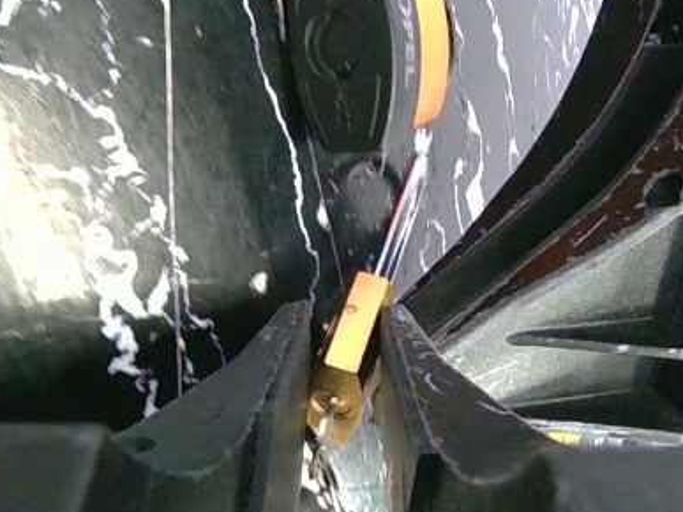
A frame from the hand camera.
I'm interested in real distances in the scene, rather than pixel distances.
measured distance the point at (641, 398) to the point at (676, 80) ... 79 millimetres
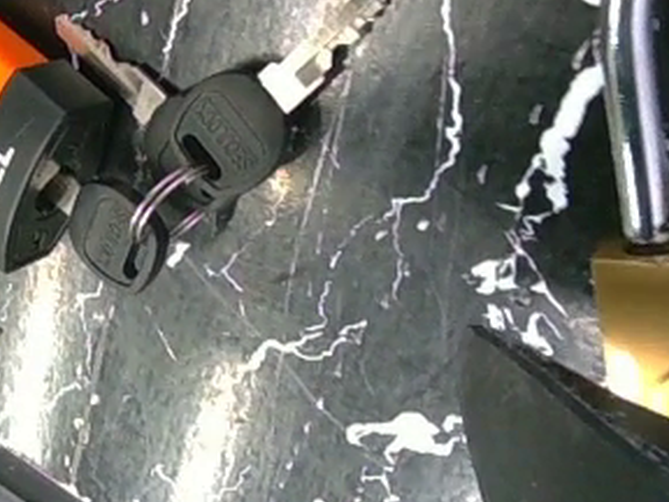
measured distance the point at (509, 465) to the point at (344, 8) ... 82 millimetres
